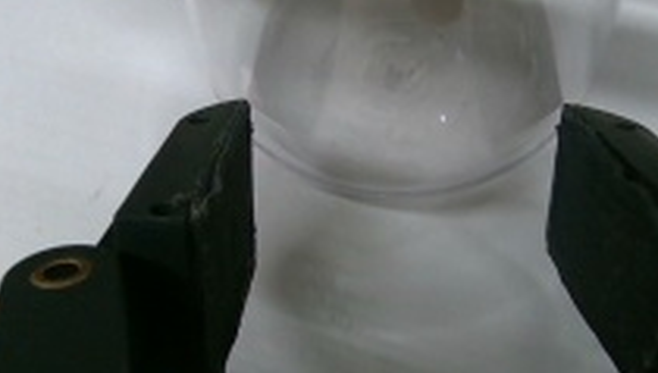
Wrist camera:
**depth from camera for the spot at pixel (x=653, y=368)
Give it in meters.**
0.07 meters.

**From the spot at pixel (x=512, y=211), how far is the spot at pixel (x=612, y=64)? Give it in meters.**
0.05 meters.

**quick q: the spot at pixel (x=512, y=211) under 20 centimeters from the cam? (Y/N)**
Y.

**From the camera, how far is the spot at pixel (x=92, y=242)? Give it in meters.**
0.12 meters.

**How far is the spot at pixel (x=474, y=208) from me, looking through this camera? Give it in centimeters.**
11 centimeters.

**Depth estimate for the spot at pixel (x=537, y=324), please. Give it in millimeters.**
97 millimeters.

